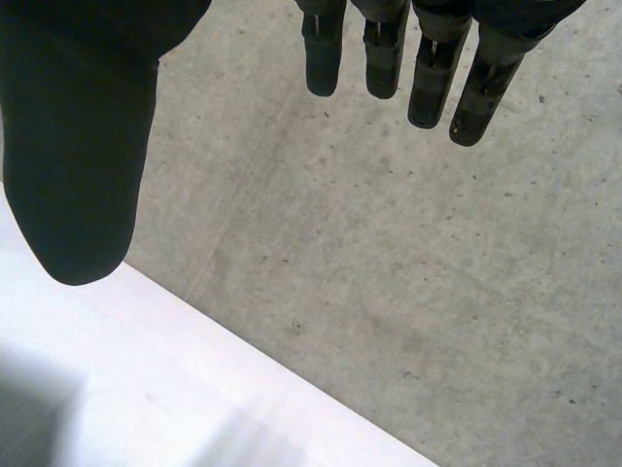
camera to pixel column 435, row 374 distance pls
(in inches) Tell me briefly.
25.2 inches, roughly.
Is pixel column 563, row 79 less than 11 inches from the camera? True or false?
False
Pixel column 428, row 341 — depth? (in inches) Answer in a sentence.
It's about 25.2 inches away.
Next: pixel column 503, row 187 or pixel column 197, row 86, which is closer to the camera? Answer in a sentence.
I'd say pixel column 503, row 187.
What's the camera depth reading for pixel column 534, row 371? (in inches) Tell me briefly.
Maybe 23.8 inches.
What's the camera's distance to pixel column 287, row 229? (in inches) Answer in a sentence.
I'd estimate 26.9 inches.
In the actual world, pixel column 197, row 86 is how far from pixel column 563, row 79? (in inches) Tell me briefly.
Around 23.9 inches.
Can you estimate how far pixel column 534, row 371 is from pixel column 435, row 374? (in inches) Tell me briefly.
Straight line: 5.9 inches.
